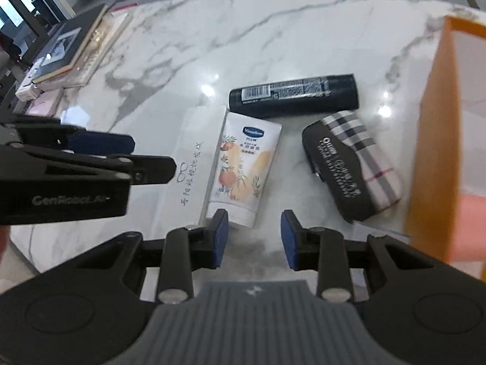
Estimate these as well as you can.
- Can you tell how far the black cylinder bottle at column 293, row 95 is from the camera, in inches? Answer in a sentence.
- Seen from the camera, the black cylinder bottle at column 293, row 95 lies at a depth of 10.9 in.
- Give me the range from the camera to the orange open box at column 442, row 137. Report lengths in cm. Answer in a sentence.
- The orange open box at column 442, row 137 is at a depth of 15.6 cm.
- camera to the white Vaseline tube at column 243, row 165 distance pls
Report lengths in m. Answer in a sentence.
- Measured from the camera, the white Vaseline tube at column 243, row 165 is 0.252 m away.
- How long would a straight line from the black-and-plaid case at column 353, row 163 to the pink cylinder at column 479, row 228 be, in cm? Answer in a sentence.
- The pink cylinder at column 479, row 228 lies at a distance from the black-and-plaid case at column 353, row 163 of about 12.3 cm.
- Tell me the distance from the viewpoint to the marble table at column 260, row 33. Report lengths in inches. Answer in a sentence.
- The z-distance from the camera to the marble table at column 260, row 33 is 15.2 in.
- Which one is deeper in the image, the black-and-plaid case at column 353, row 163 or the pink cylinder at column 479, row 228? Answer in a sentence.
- Of the pink cylinder at column 479, row 228 and the black-and-plaid case at column 353, row 163, the camera is farther from the black-and-plaid case.
